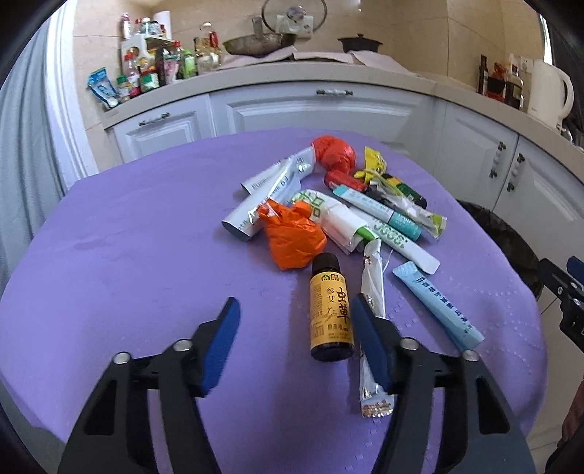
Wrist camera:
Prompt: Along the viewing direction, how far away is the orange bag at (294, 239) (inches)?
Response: 5.9 in

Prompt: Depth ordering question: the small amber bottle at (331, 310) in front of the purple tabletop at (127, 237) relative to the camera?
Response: yes

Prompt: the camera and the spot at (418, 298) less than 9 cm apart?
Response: no

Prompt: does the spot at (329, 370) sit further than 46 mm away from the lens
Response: yes

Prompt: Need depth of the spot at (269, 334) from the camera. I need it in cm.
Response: 12.8 cm

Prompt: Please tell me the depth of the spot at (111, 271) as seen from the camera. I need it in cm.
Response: 16.7 cm

